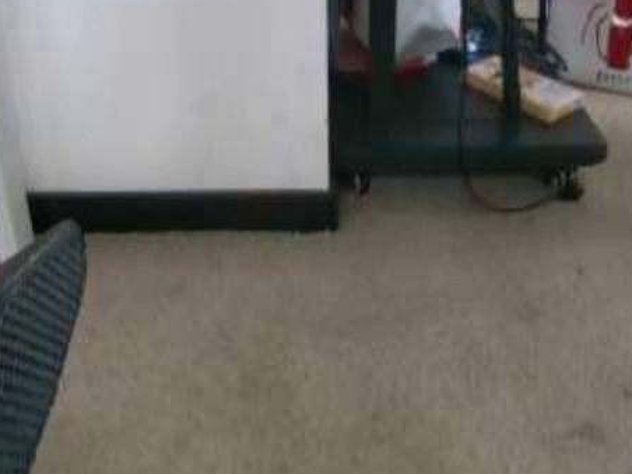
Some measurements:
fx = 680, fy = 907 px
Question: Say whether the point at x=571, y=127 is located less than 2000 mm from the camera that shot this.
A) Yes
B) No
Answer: A

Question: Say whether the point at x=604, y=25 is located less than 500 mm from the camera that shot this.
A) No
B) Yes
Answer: A

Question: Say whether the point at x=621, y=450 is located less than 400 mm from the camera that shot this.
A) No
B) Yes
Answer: A

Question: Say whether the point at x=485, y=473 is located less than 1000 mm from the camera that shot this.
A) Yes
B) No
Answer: A

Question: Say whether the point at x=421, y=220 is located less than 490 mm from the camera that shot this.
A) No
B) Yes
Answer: A

